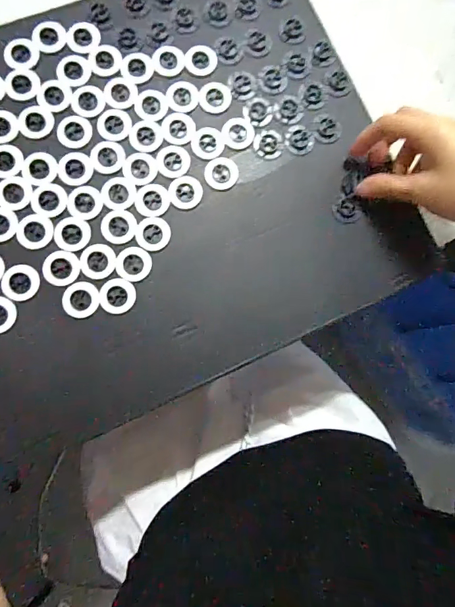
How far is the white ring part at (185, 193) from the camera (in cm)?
36.3
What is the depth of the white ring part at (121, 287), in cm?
34.4
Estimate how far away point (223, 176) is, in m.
0.364
